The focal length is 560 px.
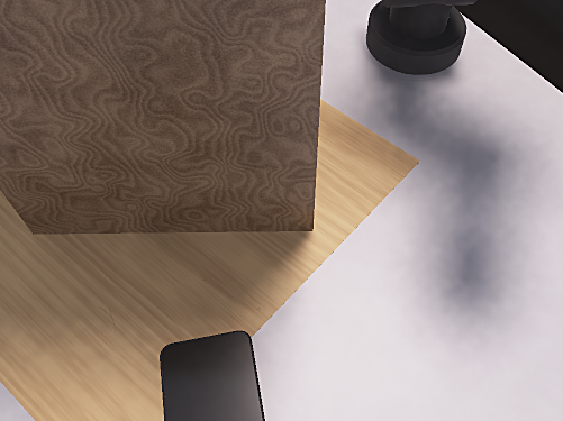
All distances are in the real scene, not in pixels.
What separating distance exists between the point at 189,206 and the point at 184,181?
3.6 centimetres

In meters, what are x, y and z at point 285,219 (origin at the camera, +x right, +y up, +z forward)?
(0.004, -0.008, 0.523)

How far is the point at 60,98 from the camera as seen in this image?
39.6 centimetres

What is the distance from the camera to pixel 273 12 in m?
0.34

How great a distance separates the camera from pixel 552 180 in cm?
56.9

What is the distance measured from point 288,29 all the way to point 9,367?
0.35 meters

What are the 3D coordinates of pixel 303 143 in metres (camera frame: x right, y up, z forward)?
(0.017, 0.052, 0.434)

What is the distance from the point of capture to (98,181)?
475 millimetres

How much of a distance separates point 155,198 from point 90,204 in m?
0.06

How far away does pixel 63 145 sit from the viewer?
1.435 feet

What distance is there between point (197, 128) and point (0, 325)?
24.9 cm

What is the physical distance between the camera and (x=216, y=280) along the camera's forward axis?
513 mm

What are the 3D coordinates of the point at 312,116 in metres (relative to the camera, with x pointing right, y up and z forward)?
(0.023, 0.068, 0.409)

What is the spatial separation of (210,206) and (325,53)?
0.28 m

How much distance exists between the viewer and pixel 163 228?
0.54 m

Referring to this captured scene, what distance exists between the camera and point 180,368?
1.506ft

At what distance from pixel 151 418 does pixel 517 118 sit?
483 millimetres

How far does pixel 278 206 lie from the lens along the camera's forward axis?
19.86 inches
